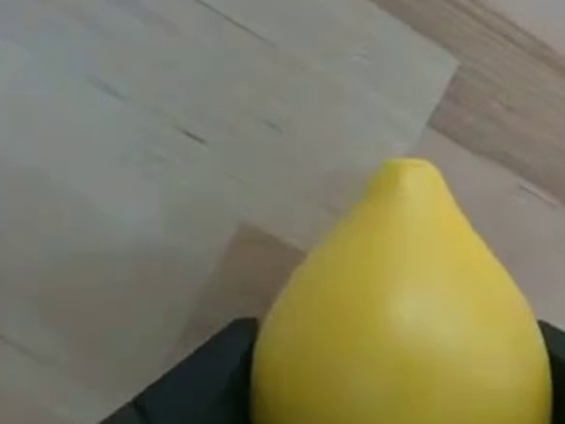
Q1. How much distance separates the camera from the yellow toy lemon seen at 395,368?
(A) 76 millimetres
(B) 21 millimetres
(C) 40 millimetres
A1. (A) 76 millimetres

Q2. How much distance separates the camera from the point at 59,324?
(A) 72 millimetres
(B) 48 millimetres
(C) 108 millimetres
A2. (C) 108 millimetres

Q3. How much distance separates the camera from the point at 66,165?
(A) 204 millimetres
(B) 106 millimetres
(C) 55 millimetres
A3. (B) 106 millimetres

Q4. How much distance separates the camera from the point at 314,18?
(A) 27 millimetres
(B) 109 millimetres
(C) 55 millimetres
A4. (B) 109 millimetres

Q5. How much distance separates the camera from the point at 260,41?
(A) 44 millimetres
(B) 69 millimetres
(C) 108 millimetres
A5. (C) 108 millimetres

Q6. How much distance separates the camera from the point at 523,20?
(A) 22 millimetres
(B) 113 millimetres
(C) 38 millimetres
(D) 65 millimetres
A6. (B) 113 millimetres

